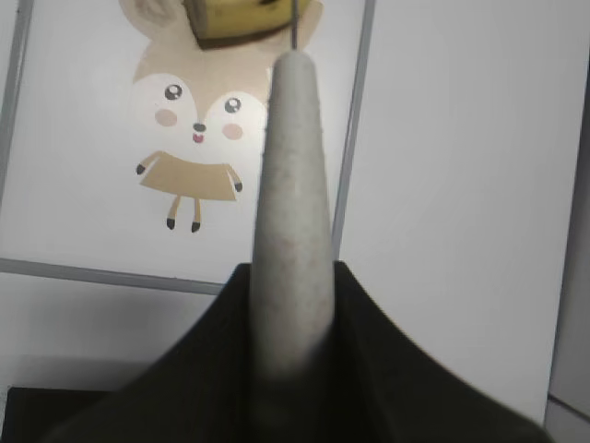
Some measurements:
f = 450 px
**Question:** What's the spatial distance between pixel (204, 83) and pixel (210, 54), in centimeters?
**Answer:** 2.0cm

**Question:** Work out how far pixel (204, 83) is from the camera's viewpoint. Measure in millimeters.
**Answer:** 306mm

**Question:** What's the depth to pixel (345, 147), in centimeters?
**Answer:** 33.3cm

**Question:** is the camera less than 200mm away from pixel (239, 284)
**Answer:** yes

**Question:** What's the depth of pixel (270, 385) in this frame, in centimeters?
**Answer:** 8.8cm

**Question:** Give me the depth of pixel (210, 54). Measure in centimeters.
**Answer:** 30.6cm

